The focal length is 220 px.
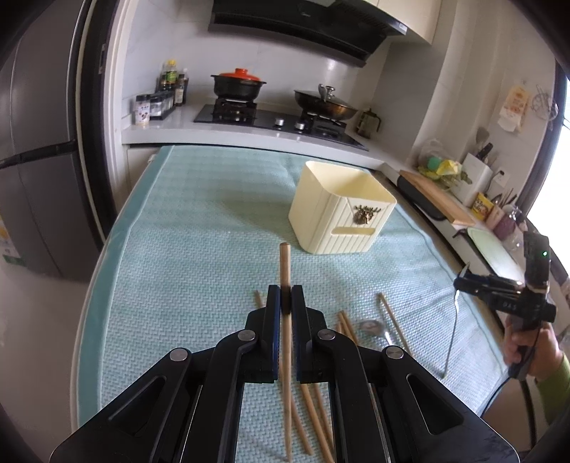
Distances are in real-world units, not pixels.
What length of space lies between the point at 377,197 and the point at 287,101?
3.285 ft

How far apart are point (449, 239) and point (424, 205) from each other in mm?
156

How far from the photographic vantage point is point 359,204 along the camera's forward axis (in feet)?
1.088

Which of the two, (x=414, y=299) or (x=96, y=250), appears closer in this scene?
(x=414, y=299)

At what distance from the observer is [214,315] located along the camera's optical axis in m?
0.261

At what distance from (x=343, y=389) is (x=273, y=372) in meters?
0.023

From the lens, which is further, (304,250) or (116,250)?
(304,250)

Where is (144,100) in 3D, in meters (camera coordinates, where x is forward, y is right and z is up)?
(0.528, -0.468, 0.455)

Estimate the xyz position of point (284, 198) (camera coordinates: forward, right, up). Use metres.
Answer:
(0.517, 0.004, 0.089)

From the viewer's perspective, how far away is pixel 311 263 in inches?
14.86

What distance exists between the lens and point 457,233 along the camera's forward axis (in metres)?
0.509

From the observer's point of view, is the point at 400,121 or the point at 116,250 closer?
the point at 116,250

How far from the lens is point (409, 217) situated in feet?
2.082

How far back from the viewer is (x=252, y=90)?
2.533 feet

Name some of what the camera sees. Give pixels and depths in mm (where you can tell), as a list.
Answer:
- chopstick [284, 264]
- cream holder [342, 208]: 329 mm
- teal mat [200, 228]: 369 mm

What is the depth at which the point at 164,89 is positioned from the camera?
0.750 meters

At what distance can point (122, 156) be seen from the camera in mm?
567

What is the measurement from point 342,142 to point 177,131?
650mm
